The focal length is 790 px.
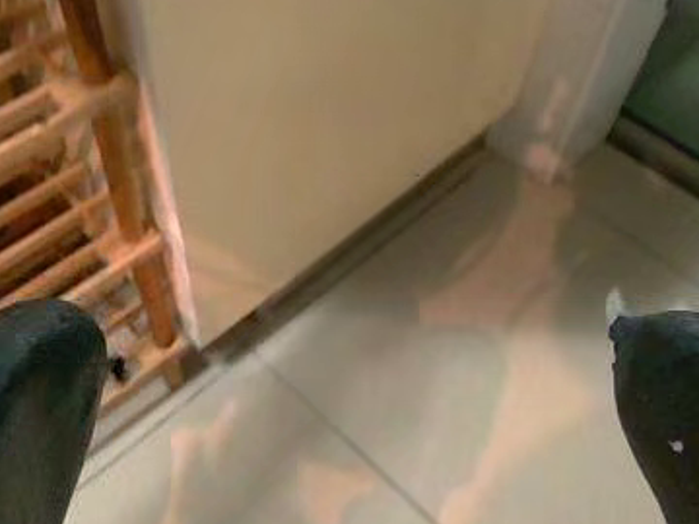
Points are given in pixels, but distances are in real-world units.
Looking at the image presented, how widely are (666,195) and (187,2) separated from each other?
0.781m

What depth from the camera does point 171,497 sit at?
0.814 meters

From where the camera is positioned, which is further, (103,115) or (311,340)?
(311,340)

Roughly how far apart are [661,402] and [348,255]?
34.44 inches

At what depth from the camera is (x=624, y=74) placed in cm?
98.6

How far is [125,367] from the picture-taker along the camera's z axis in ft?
2.701

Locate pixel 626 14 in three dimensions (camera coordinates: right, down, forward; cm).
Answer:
(30.0, -26.9, 87.5)

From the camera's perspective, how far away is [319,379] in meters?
0.892

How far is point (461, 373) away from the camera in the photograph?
90.7 centimetres

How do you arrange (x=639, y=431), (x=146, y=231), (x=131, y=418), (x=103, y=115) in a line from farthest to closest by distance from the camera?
(x=131, y=418)
(x=146, y=231)
(x=103, y=115)
(x=639, y=431)

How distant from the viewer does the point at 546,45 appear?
3.065 ft

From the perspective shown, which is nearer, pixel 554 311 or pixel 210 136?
pixel 210 136

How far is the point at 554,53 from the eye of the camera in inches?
36.67

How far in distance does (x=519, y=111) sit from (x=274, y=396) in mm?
475

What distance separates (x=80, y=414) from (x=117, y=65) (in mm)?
464

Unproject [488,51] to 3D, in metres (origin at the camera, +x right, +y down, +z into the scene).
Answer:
(0.151, -0.231, 0.875)

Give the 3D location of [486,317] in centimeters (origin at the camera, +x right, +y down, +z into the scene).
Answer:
(16.0, 6.5, 94.2)

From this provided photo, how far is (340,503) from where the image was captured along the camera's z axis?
82.9 centimetres

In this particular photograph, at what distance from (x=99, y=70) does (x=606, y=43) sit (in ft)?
1.970

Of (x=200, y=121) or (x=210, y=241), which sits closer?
(x=200, y=121)

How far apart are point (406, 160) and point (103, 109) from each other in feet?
1.427

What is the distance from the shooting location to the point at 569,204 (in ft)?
3.429

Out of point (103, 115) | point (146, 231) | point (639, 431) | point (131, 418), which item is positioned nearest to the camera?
point (639, 431)
